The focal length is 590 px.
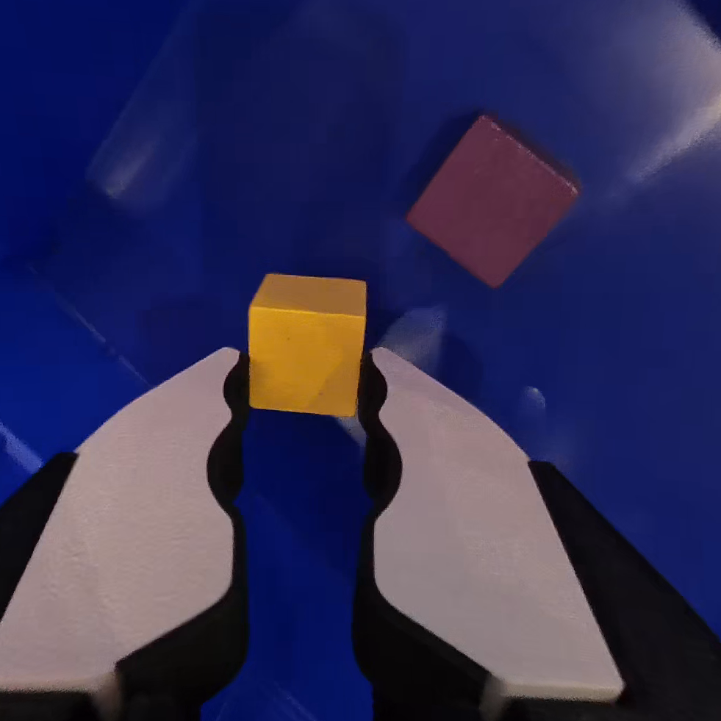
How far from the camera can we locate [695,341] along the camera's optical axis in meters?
0.150

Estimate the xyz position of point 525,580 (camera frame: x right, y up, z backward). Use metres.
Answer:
(0.020, -0.028, -0.075)

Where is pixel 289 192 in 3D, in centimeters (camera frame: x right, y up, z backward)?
(-2.0, 4.4, -15.8)

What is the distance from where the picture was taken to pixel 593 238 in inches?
5.77

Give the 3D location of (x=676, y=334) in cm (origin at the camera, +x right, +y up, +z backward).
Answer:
(7.4, 0.5, -15.1)

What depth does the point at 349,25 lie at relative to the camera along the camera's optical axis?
0.140 metres

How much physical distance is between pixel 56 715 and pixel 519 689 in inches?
1.88

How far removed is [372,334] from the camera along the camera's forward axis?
0.169 m

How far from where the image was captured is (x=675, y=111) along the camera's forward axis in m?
0.133

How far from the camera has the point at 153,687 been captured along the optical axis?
0.203 feet

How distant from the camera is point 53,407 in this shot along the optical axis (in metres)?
0.163

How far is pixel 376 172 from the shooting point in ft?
0.497

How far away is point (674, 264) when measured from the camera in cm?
14.5
